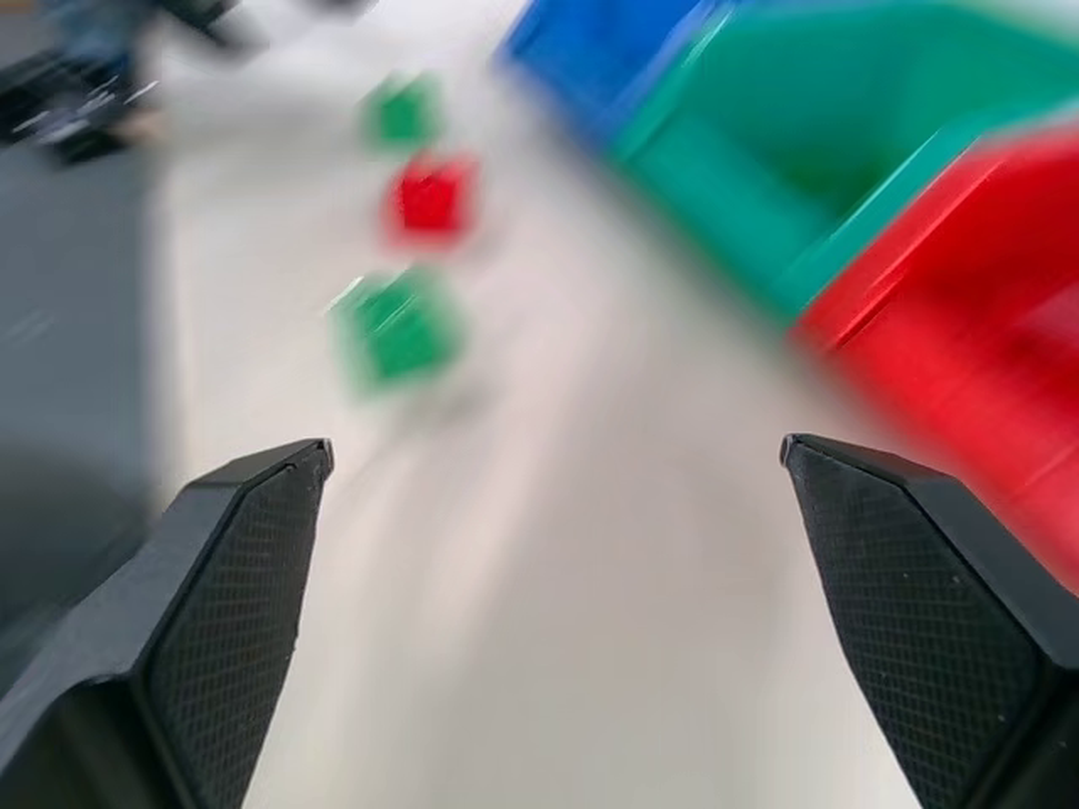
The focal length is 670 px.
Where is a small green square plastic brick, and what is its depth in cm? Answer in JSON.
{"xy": [402, 118], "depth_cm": 33.6}
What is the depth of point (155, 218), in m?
0.301
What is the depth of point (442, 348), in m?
0.225
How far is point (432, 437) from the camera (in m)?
0.216
